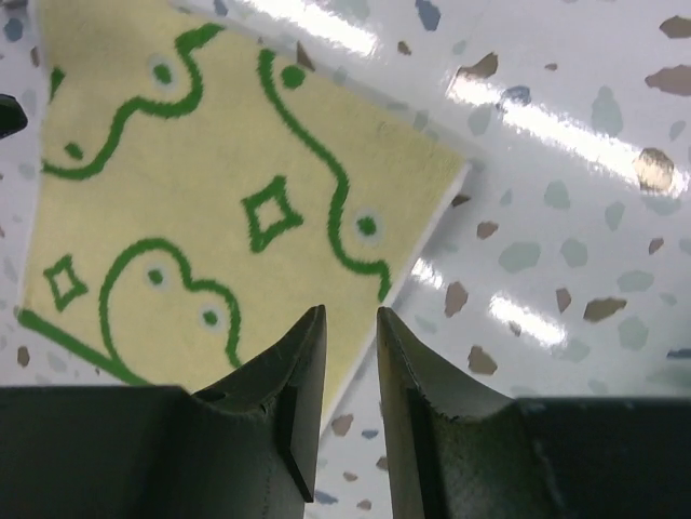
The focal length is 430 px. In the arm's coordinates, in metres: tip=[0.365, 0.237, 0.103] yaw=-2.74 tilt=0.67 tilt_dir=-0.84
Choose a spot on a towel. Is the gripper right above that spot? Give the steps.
Towel: at (227, 194)
Spot straight below the gripper: (392, 258)
Error right in the picture ≈ -0.099 m
Error up in the picture ≈ 0.033 m
Picture right, in the arm's axes = (cos(yaw), sin(yaw)) = (cos(-2.74), sin(-2.74)) = (-0.920, -0.391)
Picture up, in the arm's axes = (-sin(yaw), cos(yaw)) = (0.391, -0.920)
Move = error right × picture right + error up × picture up = -0.099 × (-0.920, -0.391) + 0.033 × (0.391, -0.920) = (0.104, 0.008) m
Goal = tip + move = (0.365, 0.237) + (0.104, 0.008) = (0.469, 0.245) m
Distance to move = √(0.104² + 0.008²) = 0.104 m
Lined up (within 0.02 m)? 0.104 ≥ 0.02, so no
